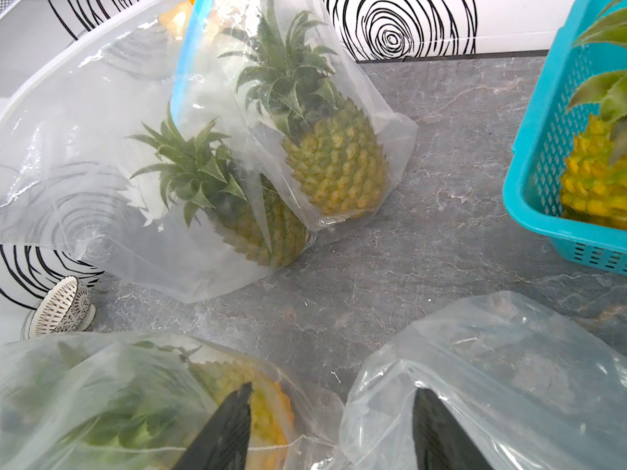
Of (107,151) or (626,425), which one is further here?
(107,151)

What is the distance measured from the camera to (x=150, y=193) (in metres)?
0.33

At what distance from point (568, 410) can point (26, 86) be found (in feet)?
1.50

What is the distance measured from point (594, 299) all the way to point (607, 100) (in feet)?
0.57

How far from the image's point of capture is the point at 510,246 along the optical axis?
1.033 feet

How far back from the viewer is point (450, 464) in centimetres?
6.8

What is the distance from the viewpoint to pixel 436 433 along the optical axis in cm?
7.6

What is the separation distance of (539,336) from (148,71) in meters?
0.38

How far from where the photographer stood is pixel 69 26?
613mm

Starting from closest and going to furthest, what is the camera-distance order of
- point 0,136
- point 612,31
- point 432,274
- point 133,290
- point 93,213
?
point 612,31 → point 0,136 → point 93,213 → point 432,274 → point 133,290

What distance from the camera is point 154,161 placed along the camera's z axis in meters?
0.32

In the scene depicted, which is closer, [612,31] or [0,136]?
[612,31]

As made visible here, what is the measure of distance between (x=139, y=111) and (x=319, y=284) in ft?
0.84

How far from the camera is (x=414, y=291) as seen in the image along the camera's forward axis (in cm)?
34.4

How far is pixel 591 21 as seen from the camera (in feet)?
0.91

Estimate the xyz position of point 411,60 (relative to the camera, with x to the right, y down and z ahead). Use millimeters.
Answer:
(172, -285, 539)

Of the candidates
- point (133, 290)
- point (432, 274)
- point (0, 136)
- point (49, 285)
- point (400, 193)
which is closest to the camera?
point (0, 136)

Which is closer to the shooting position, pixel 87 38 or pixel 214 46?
pixel 87 38

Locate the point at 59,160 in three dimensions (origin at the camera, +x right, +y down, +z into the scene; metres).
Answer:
(-0.209, -0.058, 0.275)

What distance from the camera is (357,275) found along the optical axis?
1.274 ft

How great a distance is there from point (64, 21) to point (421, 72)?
0.66 metres

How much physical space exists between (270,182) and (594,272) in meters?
0.32

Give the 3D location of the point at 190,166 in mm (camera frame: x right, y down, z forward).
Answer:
(-123, -66, 331)
